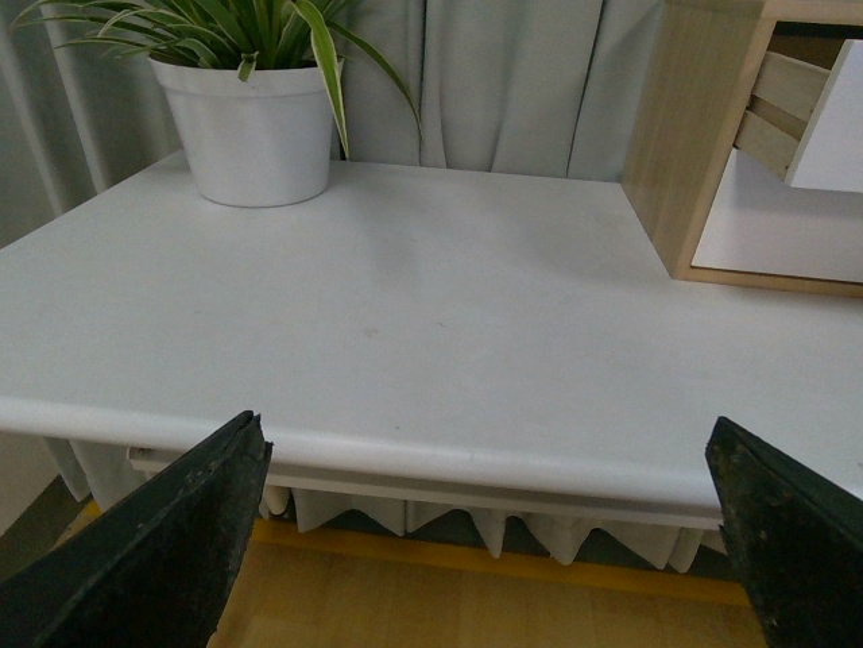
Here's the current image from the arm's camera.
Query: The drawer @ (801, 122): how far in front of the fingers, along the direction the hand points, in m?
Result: about 0.265 m
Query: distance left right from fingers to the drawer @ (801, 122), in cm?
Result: right by 21.6 cm
